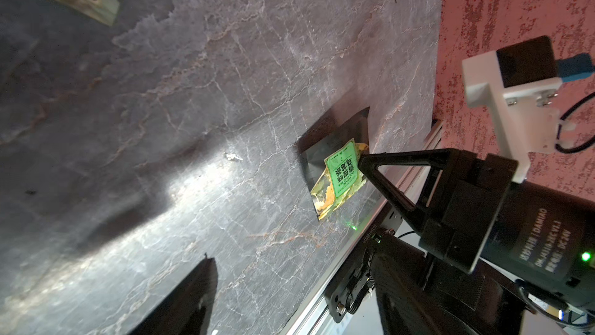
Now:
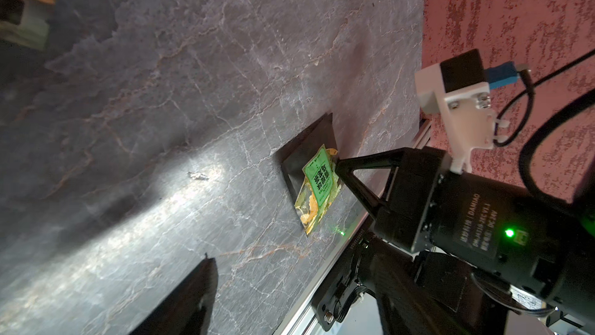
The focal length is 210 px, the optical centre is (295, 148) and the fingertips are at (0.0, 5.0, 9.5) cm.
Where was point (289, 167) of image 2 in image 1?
[310, 156]
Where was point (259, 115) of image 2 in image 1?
[289, 102]
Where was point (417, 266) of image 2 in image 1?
[429, 263]
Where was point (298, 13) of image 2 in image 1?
[328, 5]
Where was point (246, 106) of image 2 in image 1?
[278, 93]
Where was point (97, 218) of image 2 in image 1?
[146, 189]
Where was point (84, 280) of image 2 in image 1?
[131, 248]
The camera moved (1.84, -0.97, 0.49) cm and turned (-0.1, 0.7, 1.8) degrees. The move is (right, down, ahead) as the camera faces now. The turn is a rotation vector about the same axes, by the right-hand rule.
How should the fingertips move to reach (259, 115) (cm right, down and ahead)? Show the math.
In image 1: (289, 102)
Lens distortion: small
Corrected for the turn = (289, 102) rotated by (0.1, -0.7, -1.8) degrees = (285, 102)
Disparity in x = 285 − 259 = 26 px
Pixels from centre = 285 − 295 = -10 px
Depth = (focal length × move right − pixels from centre × move ahead) / disparity = (210 × 1.84 − (-10) × 0.49) / 26 = (386.4 − (-4.9)) / 26 = 391.3 / 26 = 15.1 cm
Right of the camera ≈ -2.5 cm
Down from the camera ≈ -2.2 cm
Offset = (right, down, depth) − fingertips = (-2.5, -2.2, 15.1) − (0.0, 5.0, 9.5) = (-2.5, -7.2, 5.6) cm
Between the fingers? no
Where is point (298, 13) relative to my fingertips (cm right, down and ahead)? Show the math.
In image 1: (328, 5)
Lens distortion: small
Corrected for the turn = (328, 5) rotated by (0.1, -0.7, -1.8) degrees = (321, 4)
Disparity in x = 321 − 298 = 23 px
Pixels from centre = 321 − 295 = 26 px
Depth = (focal length × move right − pixels from centre × move ahead) / disparity = (210 × 1.84 − 26 × 0.49) / 23 = (386.4 − 12.74) / 23 = 373.66 / 23 = 16.2 cm
Right of the camera ≈ 0.2 cm
Down from the camera ≈ -9.8 cm
Offset = (right, down, depth) − fingertips = (0.2, -9.8, 16.2) − (0.0, 5.0, 9.5) = (0.2, -14.8, 6.7) cm
Between the fingers? no
